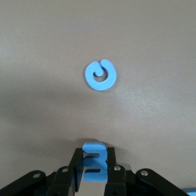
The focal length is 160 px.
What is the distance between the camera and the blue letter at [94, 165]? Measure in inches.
6.0 in
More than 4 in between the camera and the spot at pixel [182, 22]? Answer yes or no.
yes
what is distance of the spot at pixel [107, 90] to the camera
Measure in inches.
6.7 in
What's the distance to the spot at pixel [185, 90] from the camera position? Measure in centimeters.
17.3 cm
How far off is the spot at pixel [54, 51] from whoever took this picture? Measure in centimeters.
16.8 cm
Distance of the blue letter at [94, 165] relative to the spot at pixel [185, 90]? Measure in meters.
0.128 m
